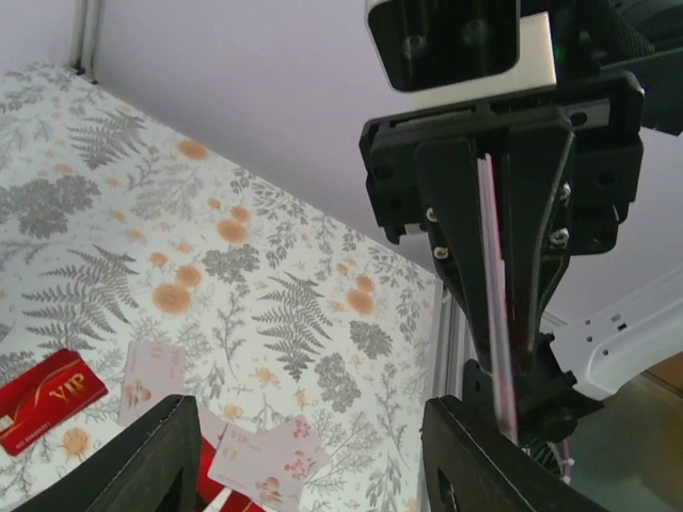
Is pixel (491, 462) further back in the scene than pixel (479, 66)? No
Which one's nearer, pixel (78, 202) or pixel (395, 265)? Pixel (78, 202)
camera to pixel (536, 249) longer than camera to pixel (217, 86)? No
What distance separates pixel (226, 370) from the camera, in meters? 0.463 m
